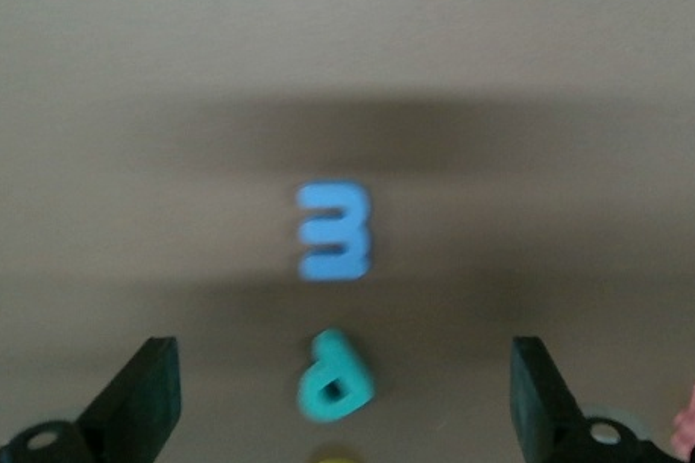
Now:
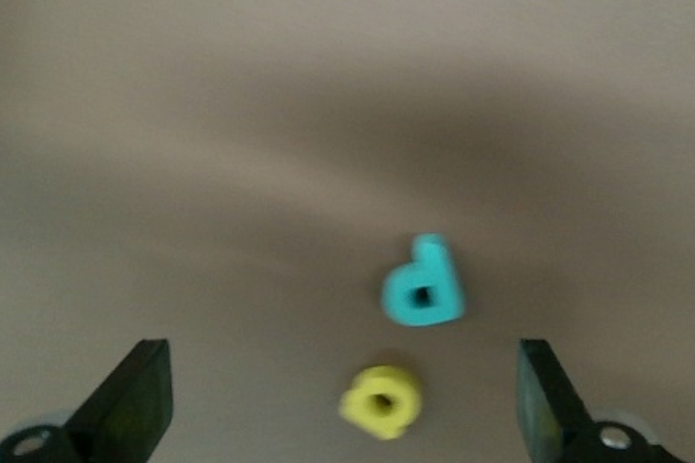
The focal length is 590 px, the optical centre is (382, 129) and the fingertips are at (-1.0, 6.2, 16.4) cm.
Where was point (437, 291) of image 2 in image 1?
[346, 381]
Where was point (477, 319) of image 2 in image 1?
[391, 393]
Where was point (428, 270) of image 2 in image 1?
[332, 365]
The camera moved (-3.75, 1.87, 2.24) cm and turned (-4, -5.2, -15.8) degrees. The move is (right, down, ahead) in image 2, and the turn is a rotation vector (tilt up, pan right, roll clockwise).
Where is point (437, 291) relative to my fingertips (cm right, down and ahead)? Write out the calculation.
In image 1: (346, 381)
Lens distortion: small
Corrected for the turn = (346, 381) rotated by (4, 5.2, 15.8) degrees = (340, 321)
Disparity in x = 340 - 437 = -97 px
Pixels from centre = 340 - 382 = -42 px
Depth = (focal length * move right - pixels from centre * move ahead) / disparity = (590 * (-3.75) - (-42) * 2.24) / (-97) = (-2212.5 - (-94.08)) / (-97) = -2118.42 / (-97) = 21.8 cm
Right of the camera = (x - centre x) * depth / focal length = (437 - 382) * 21.8 / 590 = 2.0 cm
Down from the camera = (y - centre y) * depth / focal length = (291 - 129) * 21.8 / 590 = 6.0 cm
From the fingertips = (right, down, depth) - fingertips = (2.0, 6.0, 21.8) - (-1.0, 6.2, 16.4) = (3.0, -0.2, 5.4) cm
Between the fingers? no
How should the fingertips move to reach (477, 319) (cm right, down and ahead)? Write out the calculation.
In image 1: (391, 393)
Lens distortion: small
Corrected for the turn = (391, 393) rotated by (4, 5.2, 15.8) degrees = (378, 345)
Disparity in x = 378 - 477 = -99 px
Pixels from centre = 378 - 382 = -4 px
Depth = (focal length * move right - pixels from centre * move ahead) / disparity = (590 * (-3.75) - (-4) * 2.24) / (-99) = (-2212.5 - (-8.96)) / (-99) = -2203.54 / (-99) = 22.3 cm
Right of the camera = (x - centre x) * depth / focal length = (477 - 382) * 22.3 / 590 = 3.6 cm
Down from the camera = (y - centre y) * depth / focal length = (319 - 129) * 22.3 / 590 = 7.2 cm
From the fingertips = (right, down, depth) - fingertips = (3.6, 7.2, 22.3) - (-1.0, 6.2, 16.4) = (4.6, 1.0, 5.9) cm
Between the fingers? no
